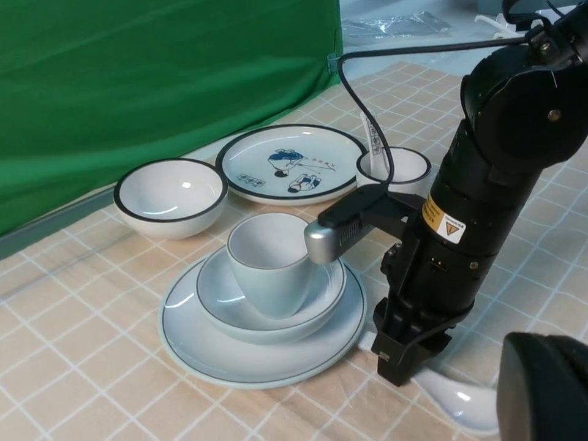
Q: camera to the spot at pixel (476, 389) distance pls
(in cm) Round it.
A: roughly 43 cm
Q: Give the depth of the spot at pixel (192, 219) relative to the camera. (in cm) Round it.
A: roughly 55 cm
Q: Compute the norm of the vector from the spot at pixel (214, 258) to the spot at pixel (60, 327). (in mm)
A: roughly 147 mm
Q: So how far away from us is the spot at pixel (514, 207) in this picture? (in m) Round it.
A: roughly 0.33 m
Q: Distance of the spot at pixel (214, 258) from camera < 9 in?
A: no
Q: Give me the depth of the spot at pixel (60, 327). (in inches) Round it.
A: roughly 20 in
